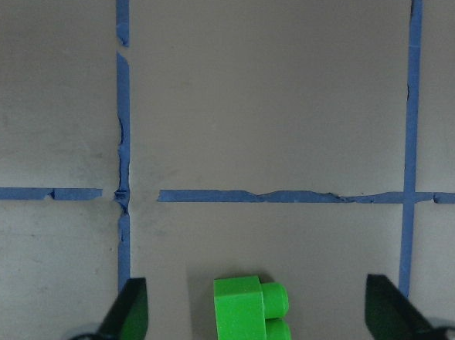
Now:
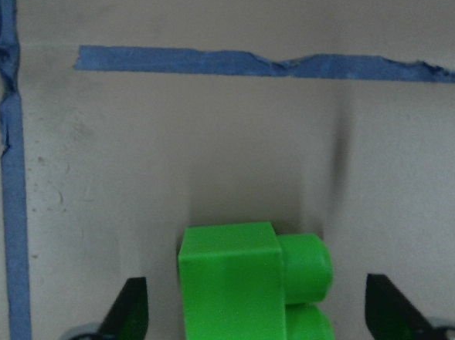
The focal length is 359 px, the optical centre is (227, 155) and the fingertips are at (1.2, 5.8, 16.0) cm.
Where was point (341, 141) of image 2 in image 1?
[292, 233]
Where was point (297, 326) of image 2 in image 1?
[272, 330]
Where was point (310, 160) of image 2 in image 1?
[277, 243]
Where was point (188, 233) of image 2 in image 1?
[215, 283]
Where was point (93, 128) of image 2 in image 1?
[166, 230]
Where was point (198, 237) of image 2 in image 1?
[221, 285]
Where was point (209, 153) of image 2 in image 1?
[225, 241]
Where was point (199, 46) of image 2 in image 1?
[220, 188]
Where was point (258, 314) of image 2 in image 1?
[252, 324]
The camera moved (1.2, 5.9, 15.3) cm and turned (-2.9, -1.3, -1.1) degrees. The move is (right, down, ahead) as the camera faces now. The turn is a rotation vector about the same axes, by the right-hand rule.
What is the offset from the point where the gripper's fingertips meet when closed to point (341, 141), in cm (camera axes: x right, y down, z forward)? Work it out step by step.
Match in image 1: (292, 233)
Lens distortion: small
Corrected for the turn = (292, 233) rotated by (2.9, 1.3, 1.1) degrees = (298, 216)
Shift in y = 216 − 141 = 75 px
Pixels from centre = 216 − 155 = 61 px
Depth = (focal length × move down − pixels from centre × move ahead) ÷ shift = (359 × 5.9 − 61 × 15.3) ÷ 75 = (2118.1 − 933.3) ÷ 75 = 1184.8 ÷ 75 = 15.8 cm
Right of the camera = (x − centre x) × depth ÷ focal length = (341 − 227) × 15.8 ÷ 359 = 5.0 cm
Down from the camera = (y − centre y) × depth ÷ focal length = (141 − 155) × 15.8 ÷ 359 = -0.6 cm
Offset = (right, down, depth) − fingertips = (5.0, -0.6, 15.8) − (1.2, 5.8, 16.0) = (3.8, -6.4, -0.2) cm
Between the fingers? no
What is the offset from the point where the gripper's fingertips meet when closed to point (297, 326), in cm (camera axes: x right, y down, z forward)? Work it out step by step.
Match in image 1: (272, 330)
Lens distortion: small
Corrected for the turn = (272, 330) rotated by (2.9, 1.3, 1.1) degrees = (276, 309)
Shift in x = 276 − 297 = -21 px
Pixels from centre = 276 − 227 = 49 px
Depth = (focal length × move right − pixels from centre × move ahead) ÷ shift = (359 × 1.2 − 49 × 15.3) ÷ (-21) = (430.8 − 749.7) ÷ (-21) = -318.9 ÷ (-21) = 15.2 cm
Right of the camera = (x − centre x) × depth ÷ focal length = (297 − 227) × 15.2 ÷ 359 = 3.0 cm
Down from the camera = (y − centre y) × depth ÷ focal length = (326 − 155) × 15.2 ÷ 359 = 7.2 cm
Offset = (right, down, depth) − fingertips = (3.0, 7.2, 15.2) − (1.2, 5.8, 16.0) = (1.8, 1.4, -0.8) cm
Between the fingers? maybe
